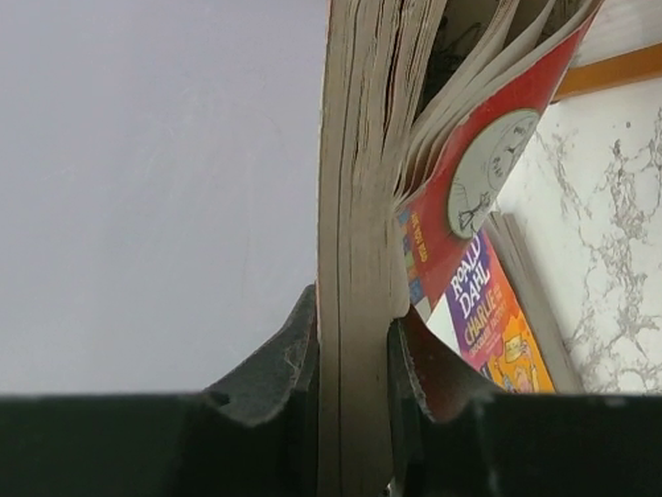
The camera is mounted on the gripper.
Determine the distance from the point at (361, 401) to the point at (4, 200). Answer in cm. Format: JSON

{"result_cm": 70.5}

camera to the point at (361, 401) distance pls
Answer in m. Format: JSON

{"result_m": 0.110}

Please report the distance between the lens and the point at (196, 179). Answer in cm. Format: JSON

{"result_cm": 72.4}

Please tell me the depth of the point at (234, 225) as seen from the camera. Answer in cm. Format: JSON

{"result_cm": 74.6}

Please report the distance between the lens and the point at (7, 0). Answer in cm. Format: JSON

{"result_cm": 63.6}

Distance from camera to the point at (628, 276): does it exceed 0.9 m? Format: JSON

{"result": false}

